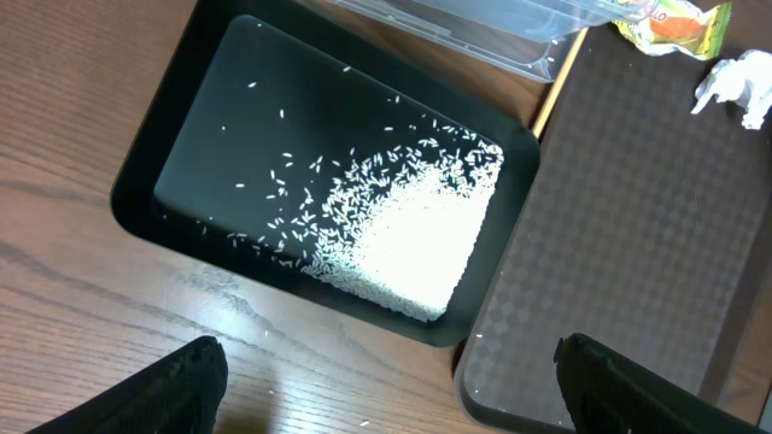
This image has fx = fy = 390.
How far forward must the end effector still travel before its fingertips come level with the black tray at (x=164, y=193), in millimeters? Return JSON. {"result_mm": 199}
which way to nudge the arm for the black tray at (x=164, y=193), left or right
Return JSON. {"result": "left"}
